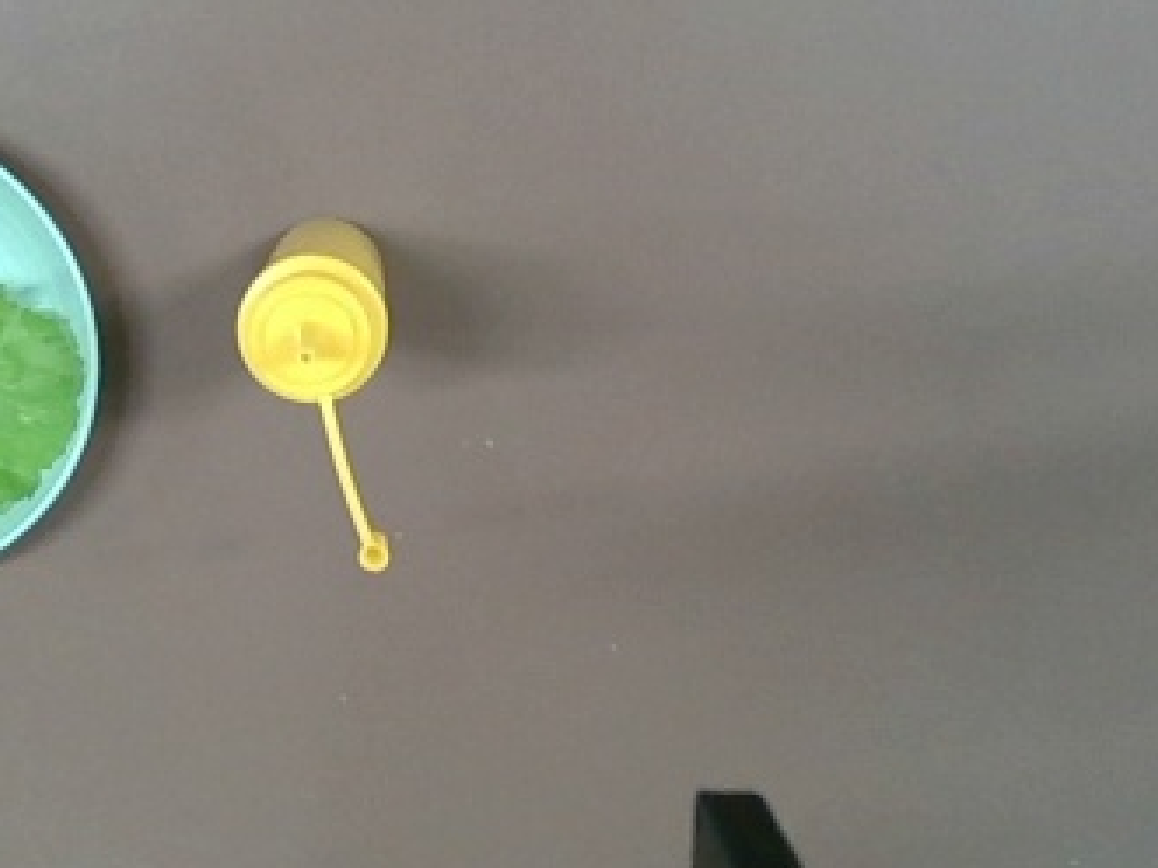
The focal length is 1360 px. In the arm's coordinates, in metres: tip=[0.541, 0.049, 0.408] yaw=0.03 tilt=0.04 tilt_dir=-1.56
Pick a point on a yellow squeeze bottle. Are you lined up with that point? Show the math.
Yellow squeeze bottle: at (313, 313)
Spot straight below the gripper: (354, 386)
Error right in the picture ~ -0.012 m
Error up in the picture ~ 0.024 m
Picture right, in the arm's axes = (cos(yaw), sin(yaw)) = (cos(0.03), sin(0.03)) = (1.000, 0.030)
Picture up, in the arm's axes = (-sin(yaw), cos(yaw)) = (-0.030, 1.000)
Move = error right * picture right + error up * picture up = -0.012 * (1.000, 0.030) + 0.024 * (-0.030, 1.000) = (-0.013, 0.024) m
New position = tip + move = (0.541, 0.049) + (-0.013, 0.024) = (0.528, 0.073) m
Length of the move = sqrt((-0.013)**2 + 0.024**2) = 0.027 m
Lined up (within 0.02 m)? 0.027 >= 0.02, so no
